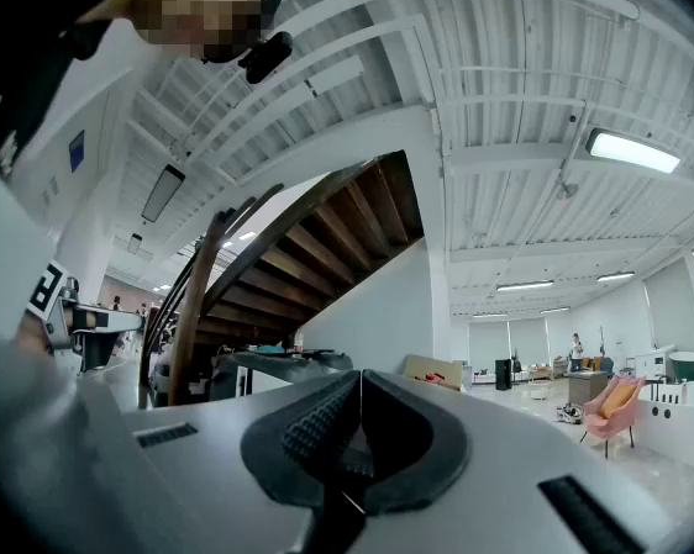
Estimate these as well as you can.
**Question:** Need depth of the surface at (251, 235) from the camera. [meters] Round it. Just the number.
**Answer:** 1.48

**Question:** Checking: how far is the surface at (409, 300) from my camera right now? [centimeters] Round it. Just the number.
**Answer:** 199

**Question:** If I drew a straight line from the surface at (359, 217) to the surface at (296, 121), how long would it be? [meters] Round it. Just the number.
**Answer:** 0.89

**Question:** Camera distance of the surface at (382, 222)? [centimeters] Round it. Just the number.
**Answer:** 181

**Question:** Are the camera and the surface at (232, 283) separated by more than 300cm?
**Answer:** nope

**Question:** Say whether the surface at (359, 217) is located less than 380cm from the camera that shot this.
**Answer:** yep

